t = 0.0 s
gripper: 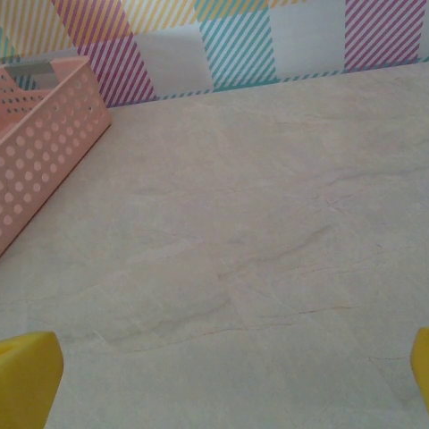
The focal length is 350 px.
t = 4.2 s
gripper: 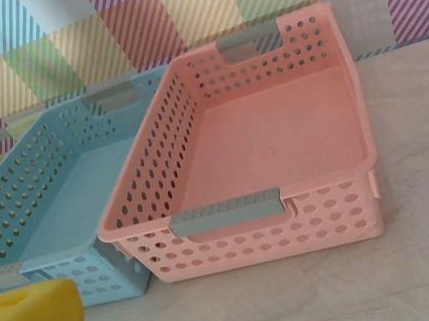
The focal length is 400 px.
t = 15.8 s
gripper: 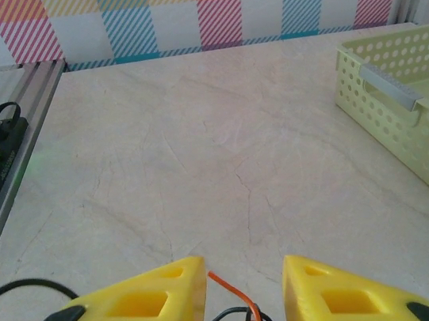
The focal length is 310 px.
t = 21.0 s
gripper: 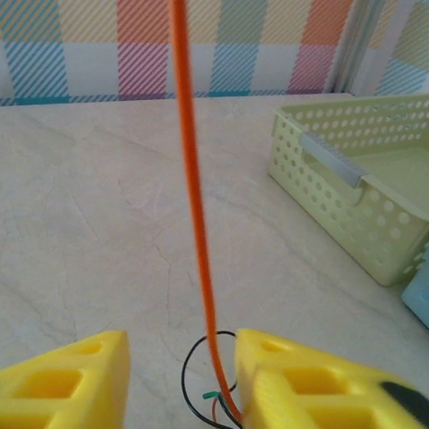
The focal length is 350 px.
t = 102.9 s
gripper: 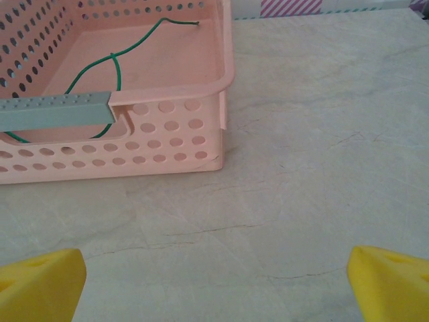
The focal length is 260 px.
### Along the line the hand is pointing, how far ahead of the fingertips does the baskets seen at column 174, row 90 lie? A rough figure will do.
0.07 meters

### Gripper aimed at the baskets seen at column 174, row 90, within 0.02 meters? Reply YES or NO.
NO

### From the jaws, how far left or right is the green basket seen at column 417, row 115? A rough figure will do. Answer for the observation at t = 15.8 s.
Right: 0.16 meters

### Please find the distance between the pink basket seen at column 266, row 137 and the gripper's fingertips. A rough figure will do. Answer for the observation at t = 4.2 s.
0.35 meters

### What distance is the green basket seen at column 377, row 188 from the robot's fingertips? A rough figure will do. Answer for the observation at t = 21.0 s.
0.24 meters

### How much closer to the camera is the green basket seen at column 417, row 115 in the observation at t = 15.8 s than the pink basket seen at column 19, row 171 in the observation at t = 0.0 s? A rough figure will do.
0.05 meters

